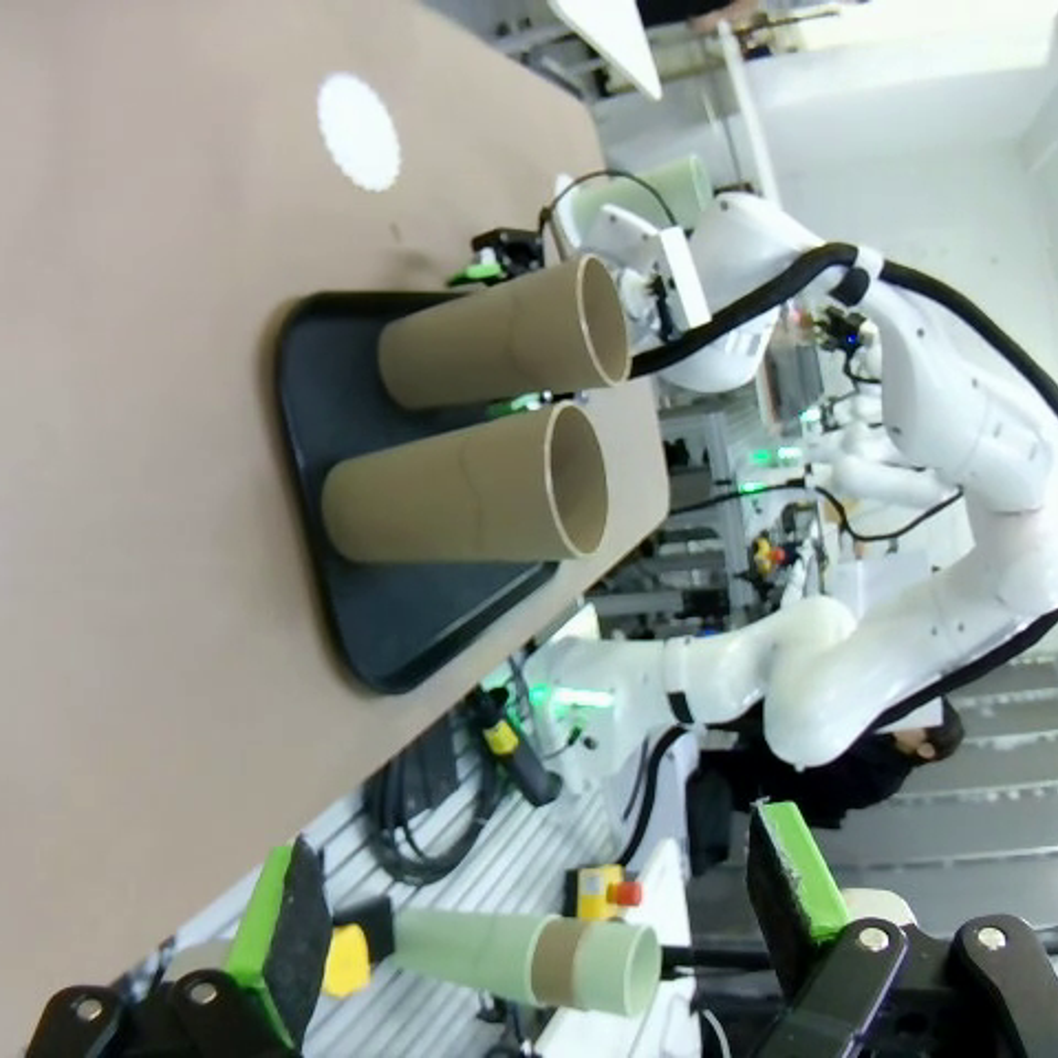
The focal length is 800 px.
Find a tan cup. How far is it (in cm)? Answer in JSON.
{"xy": [545, 331], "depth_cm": 47.8}
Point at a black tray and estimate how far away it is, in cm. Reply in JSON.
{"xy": [397, 618], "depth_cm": 53.9}
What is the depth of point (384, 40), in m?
0.585
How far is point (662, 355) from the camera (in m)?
0.585
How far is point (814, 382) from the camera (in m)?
2.325
